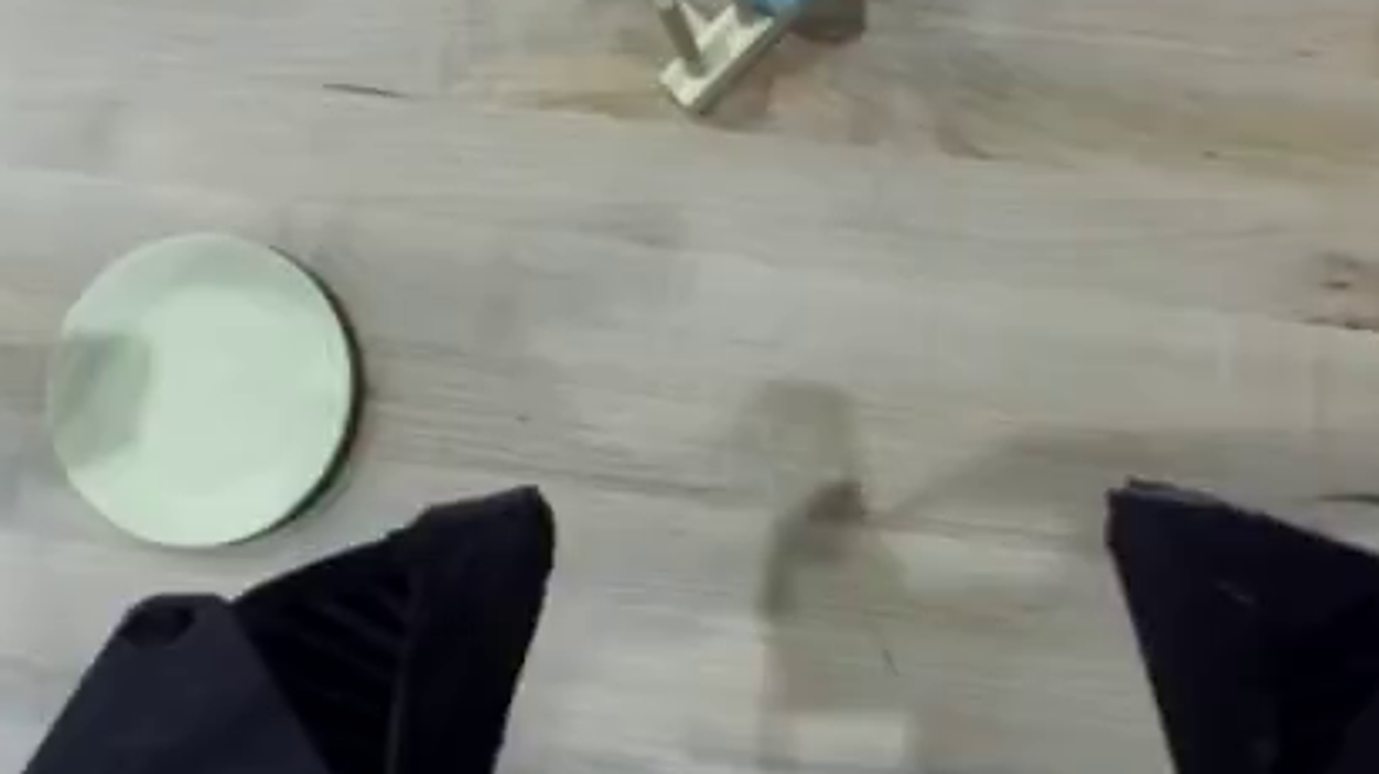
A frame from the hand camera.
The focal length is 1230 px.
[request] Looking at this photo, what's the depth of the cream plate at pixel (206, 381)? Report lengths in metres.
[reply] roughly 0.456 metres
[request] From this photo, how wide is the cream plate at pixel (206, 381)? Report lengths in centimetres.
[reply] roughly 11.9 centimetres
